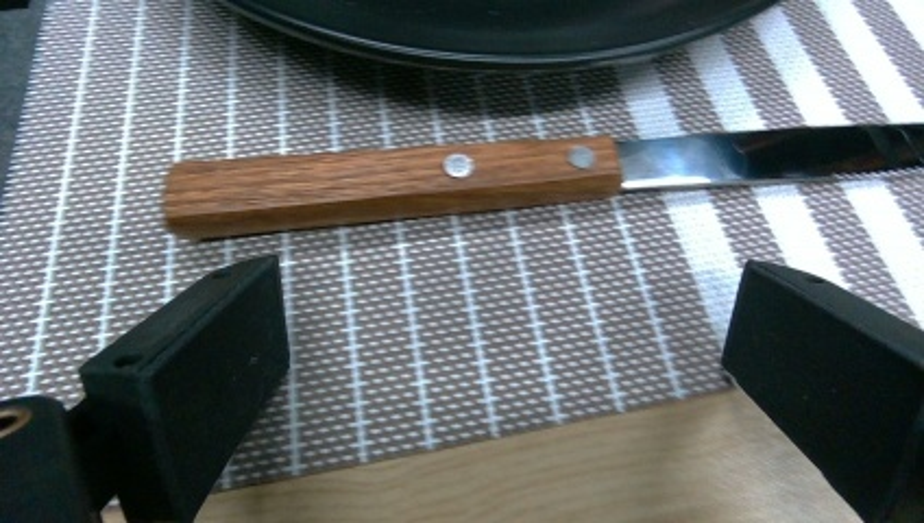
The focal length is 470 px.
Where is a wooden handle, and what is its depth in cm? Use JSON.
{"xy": [242, 197], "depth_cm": 9.9}
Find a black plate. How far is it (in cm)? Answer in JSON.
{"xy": [447, 33], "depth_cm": 10.7}
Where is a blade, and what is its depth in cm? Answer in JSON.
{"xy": [761, 157], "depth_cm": 11.5}
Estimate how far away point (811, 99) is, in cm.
12.6
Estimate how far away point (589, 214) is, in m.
0.112
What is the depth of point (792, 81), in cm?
12.8
